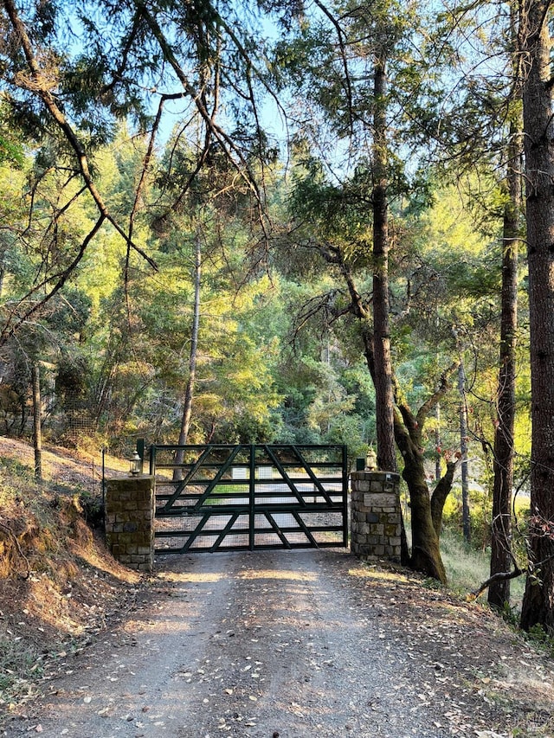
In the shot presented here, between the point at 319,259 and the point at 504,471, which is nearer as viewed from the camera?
the point at 504,471

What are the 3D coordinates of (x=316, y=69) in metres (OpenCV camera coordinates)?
(0.43, -3.24, 5.50)

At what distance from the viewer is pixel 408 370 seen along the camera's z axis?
1917cm

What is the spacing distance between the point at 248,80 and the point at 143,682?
14.2 ft

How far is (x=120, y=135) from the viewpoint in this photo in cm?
448

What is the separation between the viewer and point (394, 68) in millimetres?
6789

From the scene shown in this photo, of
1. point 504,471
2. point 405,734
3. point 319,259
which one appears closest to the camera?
point 405,734

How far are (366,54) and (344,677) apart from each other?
504 centimetres

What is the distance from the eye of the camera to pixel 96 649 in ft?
13.9

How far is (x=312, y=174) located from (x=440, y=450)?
429 centimetres

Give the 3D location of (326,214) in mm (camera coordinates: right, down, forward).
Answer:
(772, -2388, 7879)

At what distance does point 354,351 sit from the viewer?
1048cm

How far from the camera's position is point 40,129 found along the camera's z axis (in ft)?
14.3

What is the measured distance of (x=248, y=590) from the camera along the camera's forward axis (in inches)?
241

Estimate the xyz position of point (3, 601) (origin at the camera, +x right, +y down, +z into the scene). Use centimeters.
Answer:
(-230, 195, 426)

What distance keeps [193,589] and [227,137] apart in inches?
205

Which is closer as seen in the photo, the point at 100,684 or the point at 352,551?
the point at 100,684

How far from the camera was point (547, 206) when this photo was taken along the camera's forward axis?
5250mm

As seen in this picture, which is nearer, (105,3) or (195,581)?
(105,3)

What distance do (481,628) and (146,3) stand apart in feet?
19.3

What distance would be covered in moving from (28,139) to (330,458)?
639 inches

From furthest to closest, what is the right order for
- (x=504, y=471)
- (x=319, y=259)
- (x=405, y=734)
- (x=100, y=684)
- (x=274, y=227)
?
(x=319, y=259) → (x=504, y=471) → (x=274, y=227) → (x=100, y=684) → (x=405, y=734)

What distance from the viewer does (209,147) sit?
3900 mm
